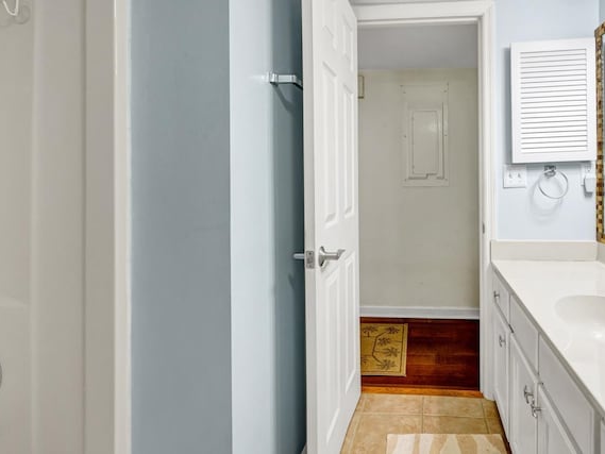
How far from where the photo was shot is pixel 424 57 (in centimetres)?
428

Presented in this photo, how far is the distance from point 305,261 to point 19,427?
902 millimetres

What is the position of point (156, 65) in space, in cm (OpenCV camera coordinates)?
(-31, -34, 115)

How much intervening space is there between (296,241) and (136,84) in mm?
1038

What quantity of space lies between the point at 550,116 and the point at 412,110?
2.06 m

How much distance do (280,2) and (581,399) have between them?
148 cm

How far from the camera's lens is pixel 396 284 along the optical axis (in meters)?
4.77

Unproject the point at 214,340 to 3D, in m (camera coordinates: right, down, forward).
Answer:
(-0.20, 0.26, 1.22)

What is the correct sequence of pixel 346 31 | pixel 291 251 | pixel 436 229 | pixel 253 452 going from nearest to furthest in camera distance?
pixel 253 452 < pixel 291 251 < pixel 346 31 < pixel 436 229

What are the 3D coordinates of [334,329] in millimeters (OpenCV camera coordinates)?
(124, 397, 2117)

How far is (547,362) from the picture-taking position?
4.69 ft

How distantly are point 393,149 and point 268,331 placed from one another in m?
3.30

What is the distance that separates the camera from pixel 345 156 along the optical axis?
2.34 meters

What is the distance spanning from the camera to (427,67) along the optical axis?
14.9ft

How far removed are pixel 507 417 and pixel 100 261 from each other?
6.12 ft

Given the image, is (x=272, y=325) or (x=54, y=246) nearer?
(x=54, y=246)

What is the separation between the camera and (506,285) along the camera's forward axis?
218cm

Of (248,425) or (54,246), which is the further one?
(248,425)

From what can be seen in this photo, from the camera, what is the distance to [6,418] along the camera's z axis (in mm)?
1058

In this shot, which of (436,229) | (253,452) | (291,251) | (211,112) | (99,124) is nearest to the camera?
(99,124)

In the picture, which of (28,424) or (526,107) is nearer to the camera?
(28,424)

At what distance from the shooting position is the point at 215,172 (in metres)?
1.21

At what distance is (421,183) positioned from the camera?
4.66 m
